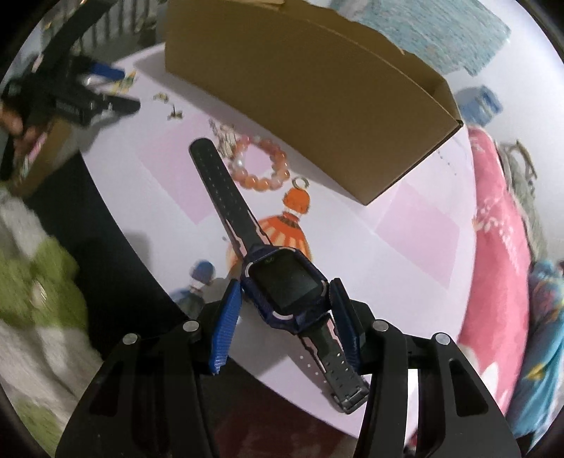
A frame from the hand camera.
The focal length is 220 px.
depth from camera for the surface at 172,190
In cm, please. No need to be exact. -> 13 centimetres.
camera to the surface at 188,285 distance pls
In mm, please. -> 117 millimetres.
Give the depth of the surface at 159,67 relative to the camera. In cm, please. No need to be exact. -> 18 centimetres.
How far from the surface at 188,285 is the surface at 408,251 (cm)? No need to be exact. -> 18 centimetres.
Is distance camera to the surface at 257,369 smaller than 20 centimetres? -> Yep.
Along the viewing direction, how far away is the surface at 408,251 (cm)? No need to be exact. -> 18 centimetres.
